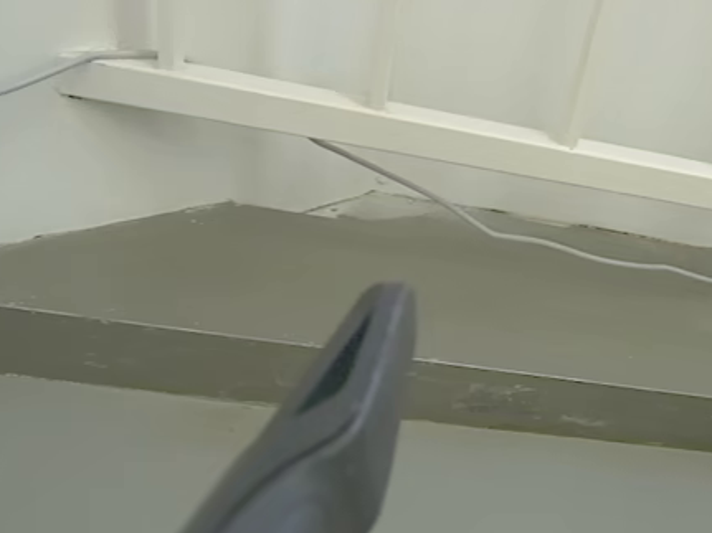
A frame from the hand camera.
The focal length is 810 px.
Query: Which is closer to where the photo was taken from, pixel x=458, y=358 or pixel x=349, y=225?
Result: pixel x=458, y=358
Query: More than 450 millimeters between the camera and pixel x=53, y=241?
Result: yes
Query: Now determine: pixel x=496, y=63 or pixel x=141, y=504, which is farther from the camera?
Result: pixel x=496, y=63
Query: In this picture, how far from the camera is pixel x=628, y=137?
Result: 1012 millimeters
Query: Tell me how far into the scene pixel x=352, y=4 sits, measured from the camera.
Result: 952 millimeters
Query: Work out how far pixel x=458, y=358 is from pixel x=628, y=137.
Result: 429 millimeters
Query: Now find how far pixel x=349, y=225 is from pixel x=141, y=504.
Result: 396 millimeters
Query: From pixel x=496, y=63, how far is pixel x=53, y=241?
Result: 535 millimeters
